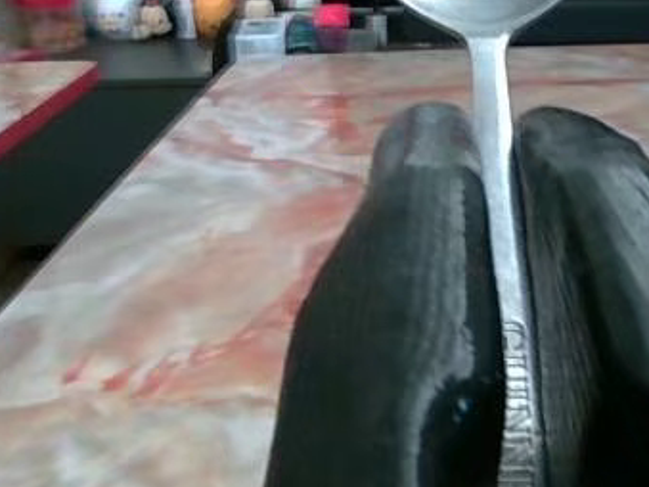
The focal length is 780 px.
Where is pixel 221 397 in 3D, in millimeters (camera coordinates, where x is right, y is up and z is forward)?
(-42, -62, 322)

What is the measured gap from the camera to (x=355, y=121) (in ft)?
2.016

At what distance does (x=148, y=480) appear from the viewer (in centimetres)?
28.5

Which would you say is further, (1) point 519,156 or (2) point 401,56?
(2) point 401,56

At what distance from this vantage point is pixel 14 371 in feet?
1.155

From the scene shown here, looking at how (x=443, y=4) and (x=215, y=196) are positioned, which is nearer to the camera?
(x=443, y=4)

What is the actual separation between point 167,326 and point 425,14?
10.97 inches

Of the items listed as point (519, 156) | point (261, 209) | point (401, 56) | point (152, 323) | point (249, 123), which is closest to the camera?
point (519, 156)

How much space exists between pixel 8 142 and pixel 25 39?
862 mm

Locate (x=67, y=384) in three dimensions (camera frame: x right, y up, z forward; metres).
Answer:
(-0.109, -0.059, 0.340)

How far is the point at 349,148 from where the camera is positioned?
558 millimetres

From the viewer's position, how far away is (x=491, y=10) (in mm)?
115

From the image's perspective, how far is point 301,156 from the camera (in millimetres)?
554

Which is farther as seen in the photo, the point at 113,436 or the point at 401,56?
the point at 401,56

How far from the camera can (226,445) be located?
0.297m

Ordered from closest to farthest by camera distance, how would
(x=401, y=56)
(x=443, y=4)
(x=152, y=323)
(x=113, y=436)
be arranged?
1. (x=443, y=4)
2. (x=113, y=436)
3. (x=152, y=323)
4. (x=401, y=56)

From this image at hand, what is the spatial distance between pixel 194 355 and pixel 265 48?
3.264 feet

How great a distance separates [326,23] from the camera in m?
1.311

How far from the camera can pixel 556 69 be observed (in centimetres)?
70.7

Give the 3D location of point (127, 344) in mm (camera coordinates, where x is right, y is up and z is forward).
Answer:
(-89, -45, 361)

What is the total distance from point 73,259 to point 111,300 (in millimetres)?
56

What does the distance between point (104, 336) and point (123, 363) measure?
2.7 cm

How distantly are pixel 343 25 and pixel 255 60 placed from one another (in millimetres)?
536
